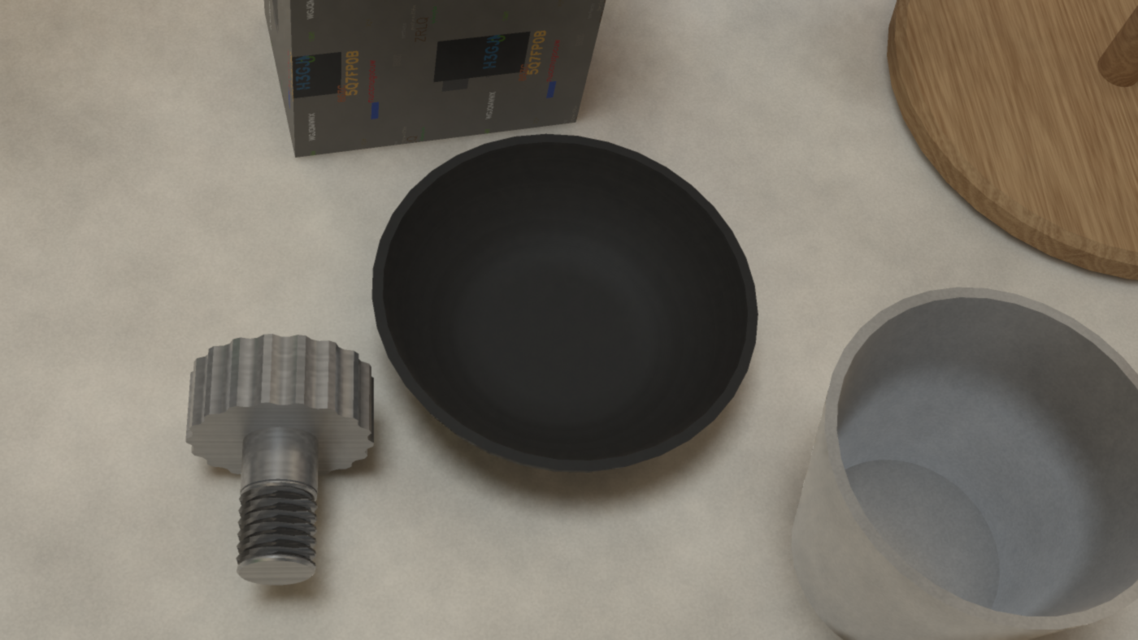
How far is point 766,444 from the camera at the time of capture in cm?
42.2

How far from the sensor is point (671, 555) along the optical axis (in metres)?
0.400

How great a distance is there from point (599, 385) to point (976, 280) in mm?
134

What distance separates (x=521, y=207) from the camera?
0.436 meters

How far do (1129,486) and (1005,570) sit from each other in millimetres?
55

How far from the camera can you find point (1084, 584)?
36.0 cm

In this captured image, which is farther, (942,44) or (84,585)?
(942,44)

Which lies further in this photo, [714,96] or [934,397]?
[714,96]

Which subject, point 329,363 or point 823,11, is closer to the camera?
point 329,363

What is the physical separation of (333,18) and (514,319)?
3.97 inches

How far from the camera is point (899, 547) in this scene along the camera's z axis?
407 millimetres

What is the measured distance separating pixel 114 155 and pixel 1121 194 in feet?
1.054

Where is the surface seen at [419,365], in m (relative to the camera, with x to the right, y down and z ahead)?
(-0.042, 0.013, 0.400)

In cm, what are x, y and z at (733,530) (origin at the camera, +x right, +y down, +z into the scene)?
(4.7, 6.0, 40.7)

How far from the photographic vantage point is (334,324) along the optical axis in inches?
16.56

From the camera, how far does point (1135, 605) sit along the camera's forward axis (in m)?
0.414

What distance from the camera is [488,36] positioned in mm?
420
